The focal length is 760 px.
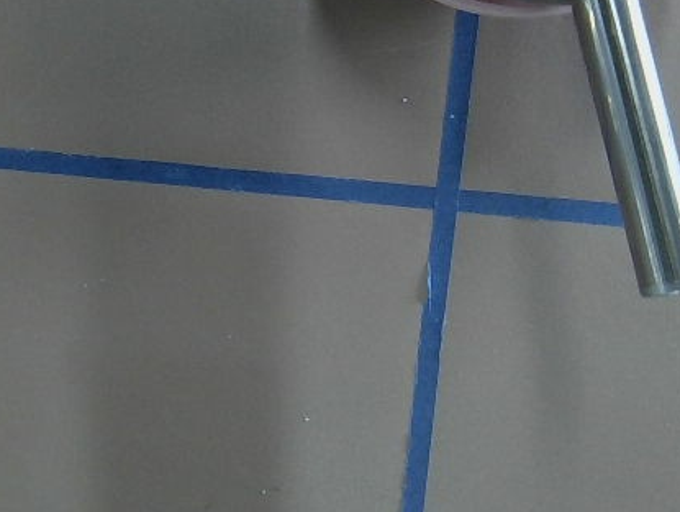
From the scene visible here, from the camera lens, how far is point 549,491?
1.114ft

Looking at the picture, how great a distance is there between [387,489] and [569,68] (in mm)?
199

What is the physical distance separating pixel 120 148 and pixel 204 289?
0.07 m

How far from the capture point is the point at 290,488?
342mm

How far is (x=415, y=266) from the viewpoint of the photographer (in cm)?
33.2

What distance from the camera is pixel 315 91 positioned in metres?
0.33

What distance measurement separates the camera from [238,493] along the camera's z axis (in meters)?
0.34

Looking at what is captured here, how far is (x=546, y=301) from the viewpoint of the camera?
0.33 m

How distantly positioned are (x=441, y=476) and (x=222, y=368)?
0.11m

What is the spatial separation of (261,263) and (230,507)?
112 millimetres

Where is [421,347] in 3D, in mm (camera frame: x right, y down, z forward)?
(36, 40, 335)

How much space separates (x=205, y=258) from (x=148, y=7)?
0.11m

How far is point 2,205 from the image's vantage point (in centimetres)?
33.4

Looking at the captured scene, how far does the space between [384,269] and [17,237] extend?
0.17 m

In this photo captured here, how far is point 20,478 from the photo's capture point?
13.57 inches

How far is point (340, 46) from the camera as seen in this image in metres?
0.33

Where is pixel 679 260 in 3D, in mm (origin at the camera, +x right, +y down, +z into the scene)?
(95, 1, 217)

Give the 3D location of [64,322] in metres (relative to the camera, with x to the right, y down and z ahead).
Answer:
(-0.125, 0.030, 0.338)
